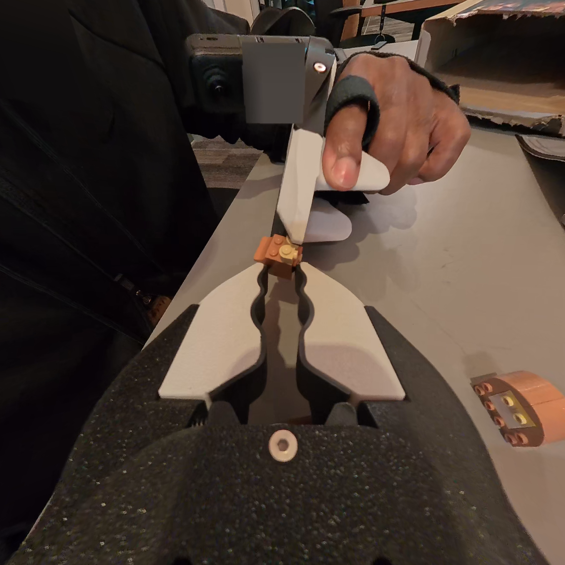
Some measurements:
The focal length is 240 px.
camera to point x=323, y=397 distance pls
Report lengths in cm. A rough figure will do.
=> Approximately 7cm
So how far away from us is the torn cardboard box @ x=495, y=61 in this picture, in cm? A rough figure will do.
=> Approximately 40cm
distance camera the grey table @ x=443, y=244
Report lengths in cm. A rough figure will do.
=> Approximately 21cm
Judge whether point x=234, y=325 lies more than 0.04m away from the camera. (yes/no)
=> Yes
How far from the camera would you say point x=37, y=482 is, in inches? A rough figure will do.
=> Approximately 7in
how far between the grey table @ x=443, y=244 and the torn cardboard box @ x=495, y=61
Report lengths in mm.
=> Approximately 443mm
